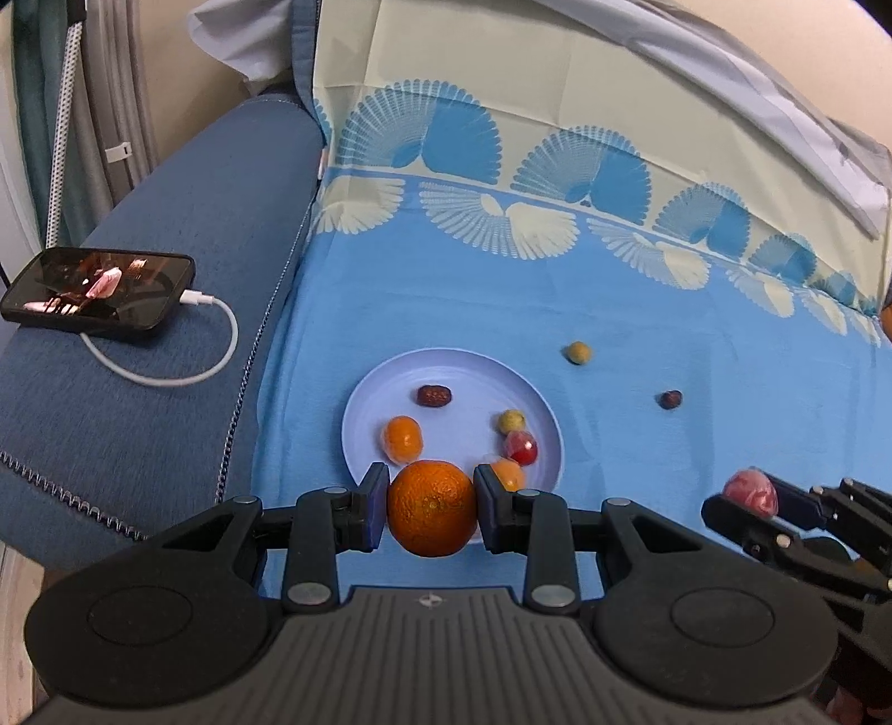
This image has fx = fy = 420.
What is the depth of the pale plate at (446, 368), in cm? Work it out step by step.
True size ~ 19.9 cm
Opposite edges: (344, 411), (556, 422)
Size in the image = sqrt((556 - 344)**2 + (422 - 411)**2) = 212 px
Distance = focal length * true size / size in the image = 420 * 19.9 / 212 = 39.4 cm
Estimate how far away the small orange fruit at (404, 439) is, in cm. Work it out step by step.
True size ~ 3.4 cm
Opposite edges: (382, 443), (422, 437)
Size in the image = sqrt((422 - 382)**2 + (443 - 437)**2) = 40 px
Distance = focal length * true size / size in the image = 420 * 3.4 / 40 = 35.7 cm
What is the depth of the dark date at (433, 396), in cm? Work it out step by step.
True size ~ 3.4 cm
Opposite edges: (416, 396), (451, 396)
Size in the image = 451 - 416 = 35 px
Distance = focal length * true size / size in the image = 420 * 3.4 / 35 = 40.8 cm
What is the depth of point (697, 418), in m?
0.443
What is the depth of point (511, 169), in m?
0.629
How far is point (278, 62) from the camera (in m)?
0.515
